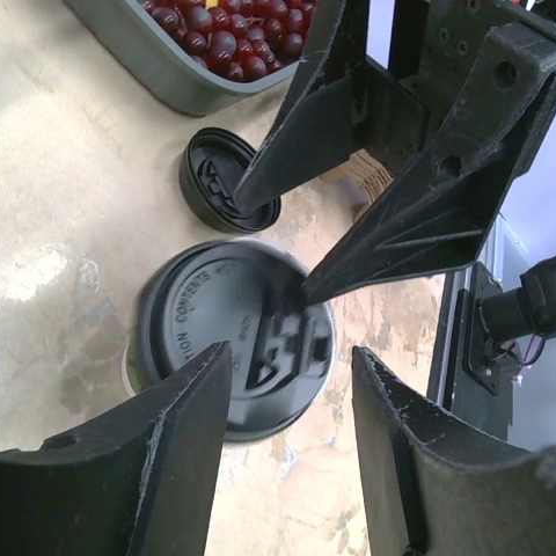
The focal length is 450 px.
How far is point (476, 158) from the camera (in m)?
0.147
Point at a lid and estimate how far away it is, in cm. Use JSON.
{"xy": [234, 292], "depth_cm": 19.3}
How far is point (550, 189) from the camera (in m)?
0.769
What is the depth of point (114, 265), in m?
0.291
